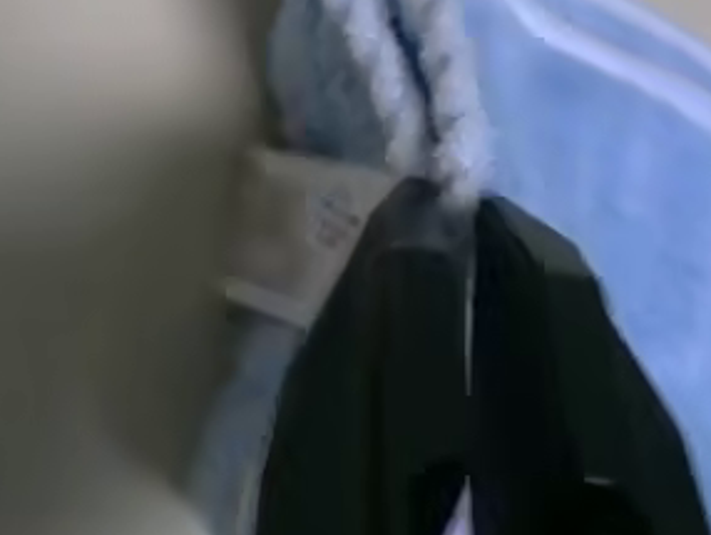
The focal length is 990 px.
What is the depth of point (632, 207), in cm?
22.2
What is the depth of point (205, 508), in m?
0.172
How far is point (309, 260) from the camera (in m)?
0.147
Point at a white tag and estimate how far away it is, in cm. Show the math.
Position in the image: (304, 207)
Edges: (287, 319), (325, 159)
Size in pixels = sqrt((325 - 287)**2 + (319 - 159)**2) = 164 px
Actual size ~ 2.5 cm
Depth = focal length * actual size / size in pixels = 990 * 2.5 / 164 = 15.1 cm
